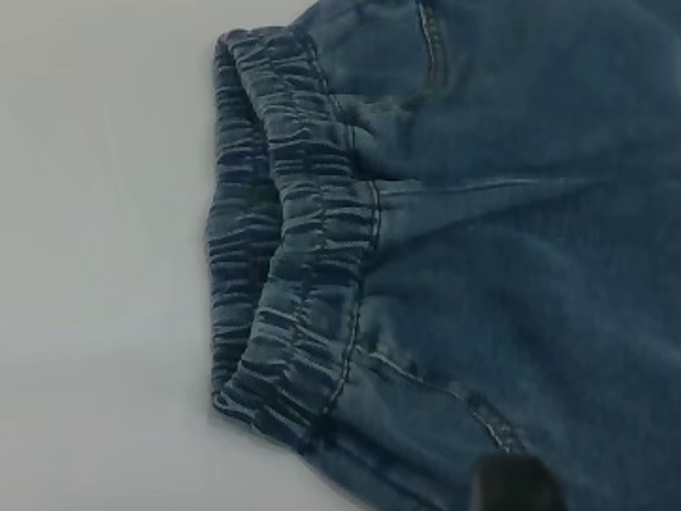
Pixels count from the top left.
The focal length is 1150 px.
**Please report the distance between the lens and the spot at pixel (521, 283). A rough figure will do.**
526 mm

**How far does the camera sit from the waistband @ (289, 240)? A rough figure will do.**
530 mm

**How far is the spot at pixel (302, 215) from where the picture was taken? A rough figure will do.**
544 mm

**I want to know how far the spot at pixel (323, 261) is from the camera. A rough figure will do.**
520 mm

**quick q: the spot at pixel (102, 440) under 900 mm from the cam? Answer yes or no.**
yes

**Give the depth of the spot at pixel (544, 114) relative to the camera. A rough figure will do.**
592 mm

